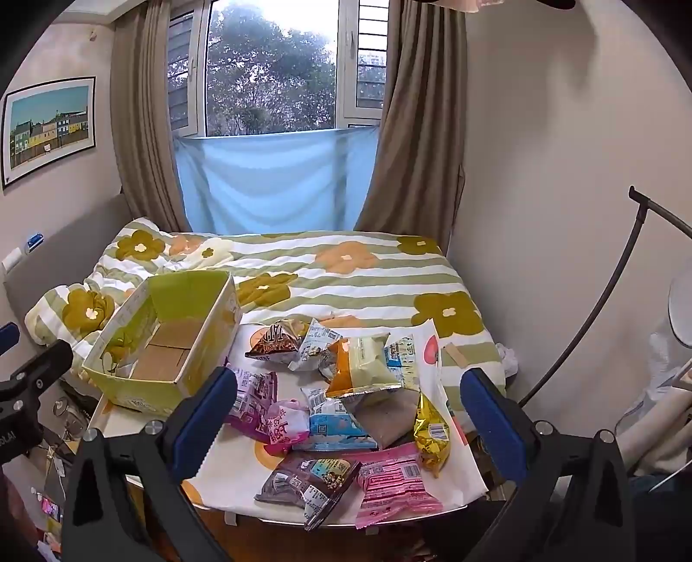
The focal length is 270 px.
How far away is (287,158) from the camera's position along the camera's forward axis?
54.91 inches

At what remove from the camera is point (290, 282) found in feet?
3.396

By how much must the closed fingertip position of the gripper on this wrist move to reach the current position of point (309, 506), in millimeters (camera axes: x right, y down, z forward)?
(-40, 199, 95)

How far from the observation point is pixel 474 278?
1.176 metres

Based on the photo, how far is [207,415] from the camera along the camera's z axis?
85 millimetres

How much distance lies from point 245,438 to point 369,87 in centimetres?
162.2

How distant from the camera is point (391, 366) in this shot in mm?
412

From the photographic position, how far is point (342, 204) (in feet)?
5.188

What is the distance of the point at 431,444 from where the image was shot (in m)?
0.286

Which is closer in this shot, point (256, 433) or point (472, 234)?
point (256, 433)

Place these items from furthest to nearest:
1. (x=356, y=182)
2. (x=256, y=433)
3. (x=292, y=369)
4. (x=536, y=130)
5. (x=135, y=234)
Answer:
(x=356, y=182) > (x=135, y=234) > (x=536, y=130) > (x=292, y=369) > (x=256, y=433)

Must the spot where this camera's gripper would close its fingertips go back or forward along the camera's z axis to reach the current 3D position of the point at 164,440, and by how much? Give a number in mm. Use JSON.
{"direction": "back", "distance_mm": 67}

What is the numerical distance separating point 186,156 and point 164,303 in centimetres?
129.0

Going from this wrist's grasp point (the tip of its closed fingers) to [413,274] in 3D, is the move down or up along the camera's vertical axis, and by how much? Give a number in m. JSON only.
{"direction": "up", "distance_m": 0.118}

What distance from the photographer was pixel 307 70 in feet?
3.551

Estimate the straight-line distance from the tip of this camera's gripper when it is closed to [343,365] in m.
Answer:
0.239

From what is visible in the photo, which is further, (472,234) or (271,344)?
(472,234)

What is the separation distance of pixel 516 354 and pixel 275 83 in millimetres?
1786

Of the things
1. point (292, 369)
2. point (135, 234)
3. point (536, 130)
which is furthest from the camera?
point (135, 234)

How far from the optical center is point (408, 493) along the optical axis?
248mm

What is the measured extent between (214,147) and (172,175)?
30.7 centimetres

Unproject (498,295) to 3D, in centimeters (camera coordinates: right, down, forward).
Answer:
(63.7, 0.7, 97.4)

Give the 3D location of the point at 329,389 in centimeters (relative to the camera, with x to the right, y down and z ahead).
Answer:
(-2.1, 13.2, 35.2)

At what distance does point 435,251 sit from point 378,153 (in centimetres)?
61.4

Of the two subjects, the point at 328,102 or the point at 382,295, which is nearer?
the point at 382,295

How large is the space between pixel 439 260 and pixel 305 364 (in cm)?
94.9

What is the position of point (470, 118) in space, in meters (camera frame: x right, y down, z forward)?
(0.649, -0.909, 1.034)
